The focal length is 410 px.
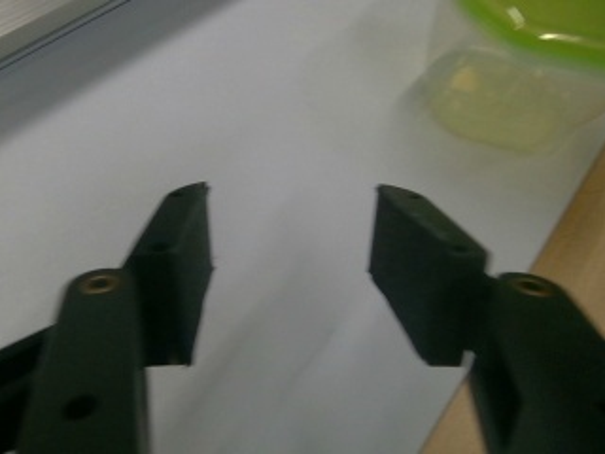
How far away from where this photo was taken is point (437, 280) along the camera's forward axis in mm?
84

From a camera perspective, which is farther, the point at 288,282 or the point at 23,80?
the point at 23,80

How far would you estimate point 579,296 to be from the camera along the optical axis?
0.172m

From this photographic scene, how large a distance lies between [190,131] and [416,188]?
0.107 meters

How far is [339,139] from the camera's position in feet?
0.644

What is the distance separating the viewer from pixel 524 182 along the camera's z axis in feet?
0.648

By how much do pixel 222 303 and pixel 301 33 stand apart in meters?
0.161

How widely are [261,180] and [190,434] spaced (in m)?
0.102

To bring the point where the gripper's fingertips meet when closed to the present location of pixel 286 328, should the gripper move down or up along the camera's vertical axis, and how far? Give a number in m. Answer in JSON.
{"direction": "down", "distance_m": 0.035}

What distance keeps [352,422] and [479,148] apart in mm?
140

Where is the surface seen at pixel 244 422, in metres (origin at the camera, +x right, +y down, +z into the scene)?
(-0.019, 0.063, 0.131)

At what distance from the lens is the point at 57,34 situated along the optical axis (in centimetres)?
20.4

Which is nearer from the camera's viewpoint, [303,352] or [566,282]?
[303,352]

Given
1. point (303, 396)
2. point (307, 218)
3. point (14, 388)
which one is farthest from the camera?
point (307, 218)

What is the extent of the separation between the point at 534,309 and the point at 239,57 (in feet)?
0.626

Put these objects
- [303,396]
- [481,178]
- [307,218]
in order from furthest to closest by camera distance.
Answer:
[481,178] > [307,218] > [303,396]

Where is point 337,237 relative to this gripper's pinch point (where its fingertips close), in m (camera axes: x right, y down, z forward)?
(0.014, 0.002, 0.058)

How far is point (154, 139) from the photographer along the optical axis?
0.601 ft

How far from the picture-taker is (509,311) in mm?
72

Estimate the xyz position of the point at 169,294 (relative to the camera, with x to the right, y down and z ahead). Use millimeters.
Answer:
(-26, 13, 79)

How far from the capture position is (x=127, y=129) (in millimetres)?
184

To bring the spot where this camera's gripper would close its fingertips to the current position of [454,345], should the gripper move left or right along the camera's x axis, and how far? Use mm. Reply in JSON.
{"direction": "right", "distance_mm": 31}

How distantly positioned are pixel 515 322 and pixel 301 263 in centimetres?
9.9

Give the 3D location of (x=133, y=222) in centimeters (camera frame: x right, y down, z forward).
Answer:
(-6.9, -0.2, 16.1)

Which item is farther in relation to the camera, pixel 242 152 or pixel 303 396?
pixel 242 152

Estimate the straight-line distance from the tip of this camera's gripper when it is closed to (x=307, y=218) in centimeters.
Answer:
6.1

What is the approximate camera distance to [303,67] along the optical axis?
0.217 metres
